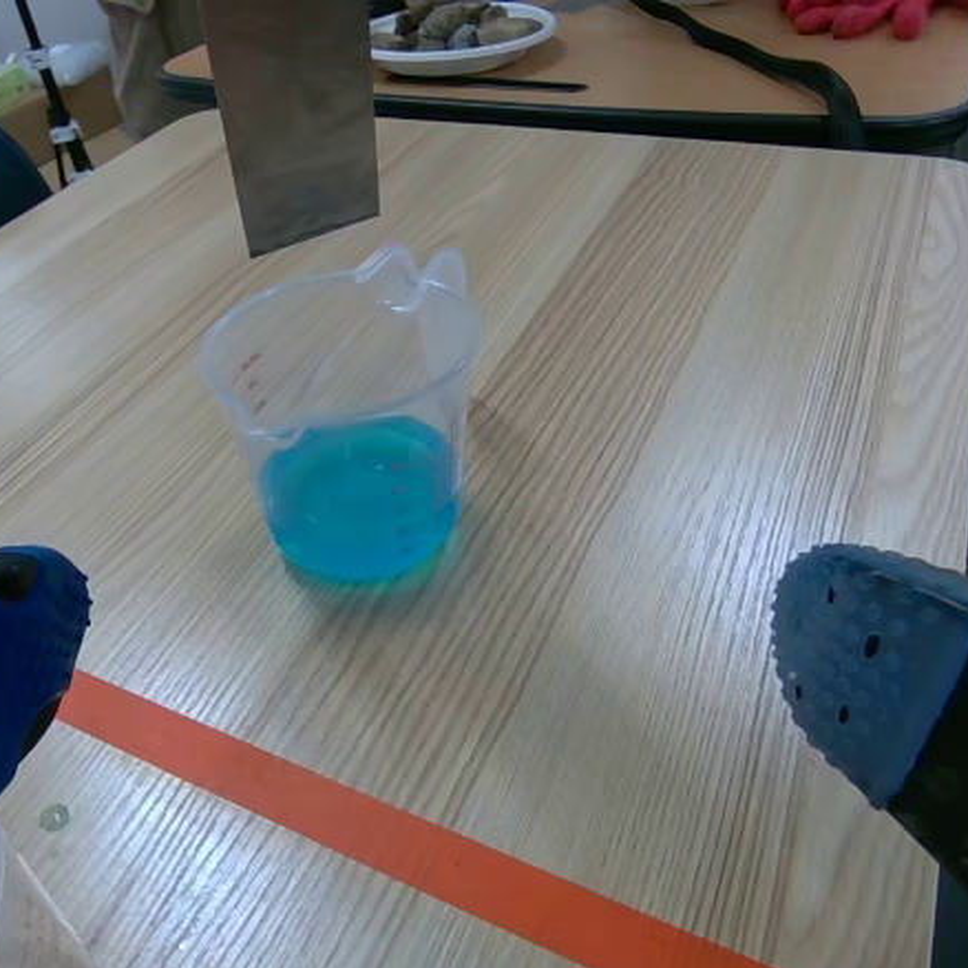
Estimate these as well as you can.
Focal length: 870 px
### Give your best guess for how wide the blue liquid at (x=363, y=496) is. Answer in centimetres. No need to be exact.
Something like 7 centimetres.

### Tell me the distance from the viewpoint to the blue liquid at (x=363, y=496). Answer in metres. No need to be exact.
It's roughly 0.29 metres from the lens.

